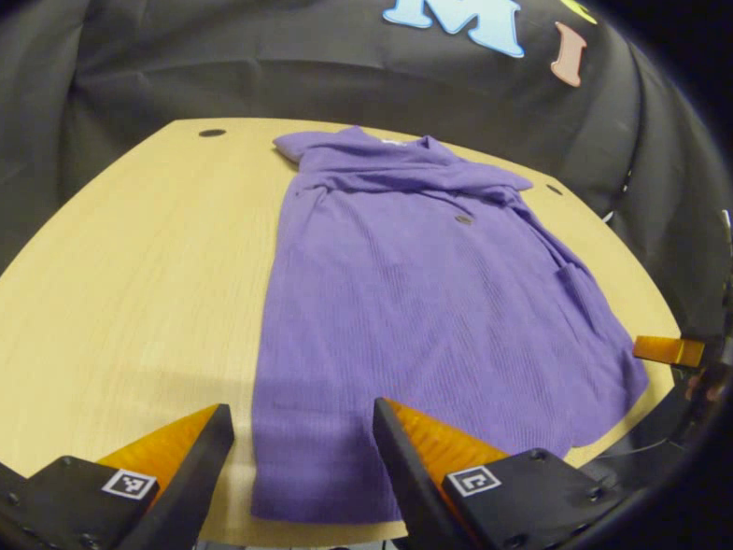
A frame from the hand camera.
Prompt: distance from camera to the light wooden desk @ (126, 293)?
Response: 184 mm

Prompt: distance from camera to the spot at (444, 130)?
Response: 735 mm

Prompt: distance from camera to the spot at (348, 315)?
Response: 222 mm

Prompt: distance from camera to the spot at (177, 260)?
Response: 224 mm

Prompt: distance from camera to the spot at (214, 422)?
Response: 107 mm

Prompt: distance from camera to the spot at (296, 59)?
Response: 537 mm

